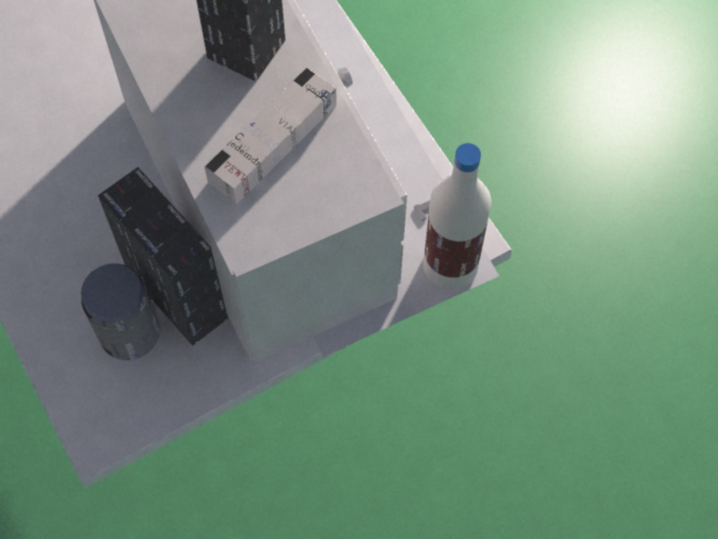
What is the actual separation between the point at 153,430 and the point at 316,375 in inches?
29.39

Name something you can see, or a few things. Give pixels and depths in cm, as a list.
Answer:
- bottle (457, 223): 154.7 cm

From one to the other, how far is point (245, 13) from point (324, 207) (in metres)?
0.236

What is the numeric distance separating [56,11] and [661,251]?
1.241 metres

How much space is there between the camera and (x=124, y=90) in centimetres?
176.3

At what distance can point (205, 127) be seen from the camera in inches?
59.45

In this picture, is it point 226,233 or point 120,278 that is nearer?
point 226,233

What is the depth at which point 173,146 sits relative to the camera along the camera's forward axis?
149.8 centimetres

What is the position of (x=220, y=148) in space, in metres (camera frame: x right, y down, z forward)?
(-0.165, -0.143, 1.498)

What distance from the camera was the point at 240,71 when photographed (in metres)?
1.535

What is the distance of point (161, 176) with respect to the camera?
1.788 metres

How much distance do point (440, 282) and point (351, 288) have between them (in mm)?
153

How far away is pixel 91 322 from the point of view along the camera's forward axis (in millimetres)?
1585

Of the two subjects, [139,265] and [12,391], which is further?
[12,391]

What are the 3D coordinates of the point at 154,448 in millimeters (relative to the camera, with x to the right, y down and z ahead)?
(-267, 234, 1646)

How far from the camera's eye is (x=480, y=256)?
168.3cm

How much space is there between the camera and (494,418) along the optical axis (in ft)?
7.619

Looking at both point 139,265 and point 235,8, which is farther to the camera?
point 139,265
